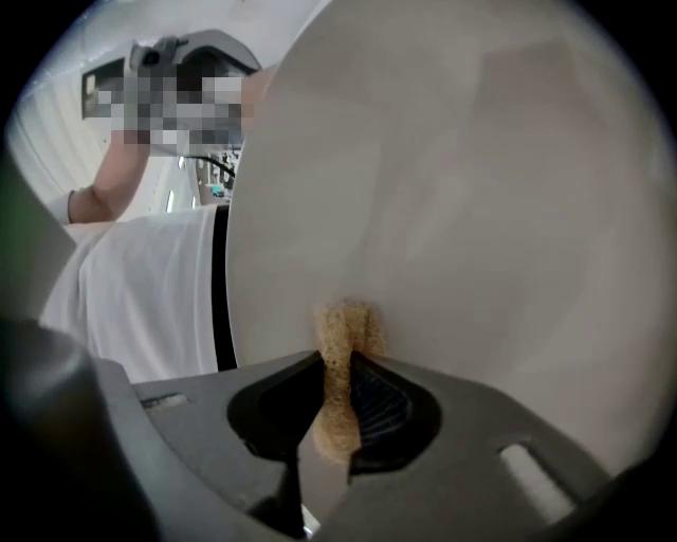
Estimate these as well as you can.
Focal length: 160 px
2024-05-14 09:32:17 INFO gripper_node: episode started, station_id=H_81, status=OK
[request] Find the real distance, not the image one, between the spot at pixel (339, 375) and the spot at pixel (403, 379). Answer in cm. Round it.
[reply] 5 cm
[request] I need to know: is the spot at pixel (436, 387) over 10 cm from the camera? Return a boolean.
[reply] False
[request] need distance the tan sponge at (341, 350) to the spot at pixel (365, 343)
Answer in cm. Round it.
[reply] 2 cm
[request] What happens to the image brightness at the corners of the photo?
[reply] The corners fade to black, leaving a rounded view typical of a wide-angle lens.
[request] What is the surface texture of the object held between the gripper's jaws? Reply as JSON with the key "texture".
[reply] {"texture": "porous and speckled"}
[request] Distance of the tan sponge at (341, 350) from the lens in cm? Round it.
[reply] 10 cm
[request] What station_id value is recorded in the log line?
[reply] The station_id recorded in the log line is H_81.
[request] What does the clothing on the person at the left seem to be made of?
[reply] It seems to be made of a soft white fabric.
